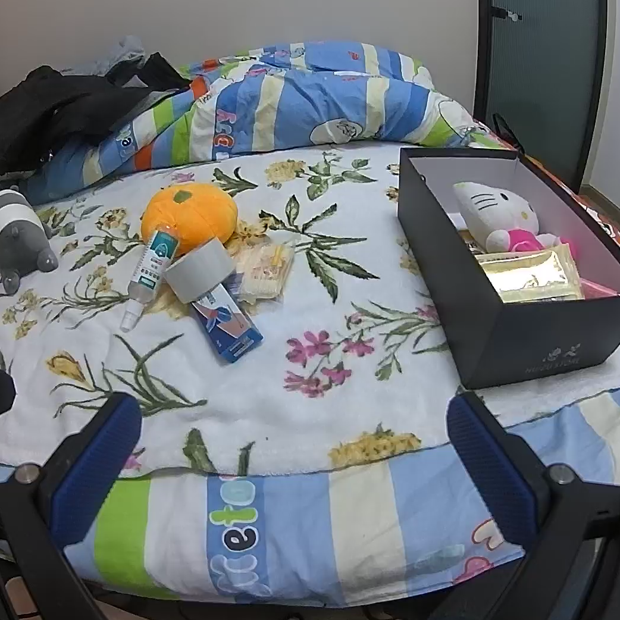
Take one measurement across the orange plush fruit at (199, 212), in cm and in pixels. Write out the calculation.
Physical size ~ 14.0 cm
Edge pixels: (140, 229), (235, 203)
Size in pixels = sqrt((235 - 140)**2 + (229 - 203)**2) = 98 px
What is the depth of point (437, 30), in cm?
113.4
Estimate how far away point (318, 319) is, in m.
0.397
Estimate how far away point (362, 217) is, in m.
0.549
